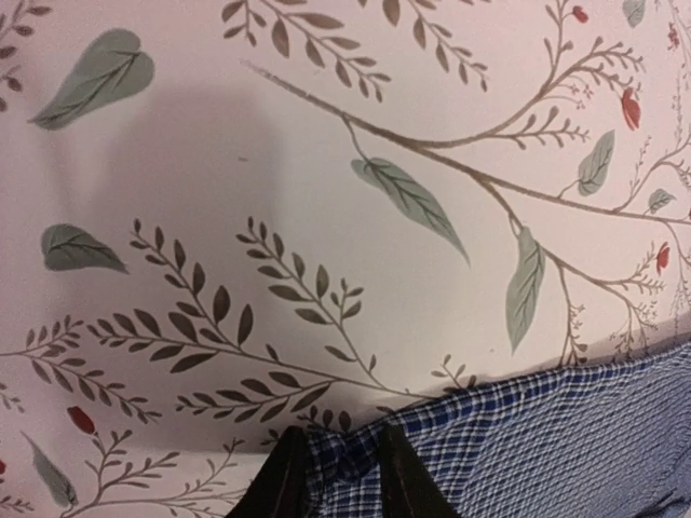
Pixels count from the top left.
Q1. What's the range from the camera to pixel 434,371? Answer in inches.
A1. 4.0

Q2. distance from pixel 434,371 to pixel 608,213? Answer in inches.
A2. 3.4

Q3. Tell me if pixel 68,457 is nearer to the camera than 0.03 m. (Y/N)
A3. N

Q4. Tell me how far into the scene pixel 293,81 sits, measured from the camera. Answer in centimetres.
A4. 7.5

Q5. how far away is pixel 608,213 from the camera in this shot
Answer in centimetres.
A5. 11.0

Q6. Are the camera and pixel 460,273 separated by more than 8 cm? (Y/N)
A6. Y

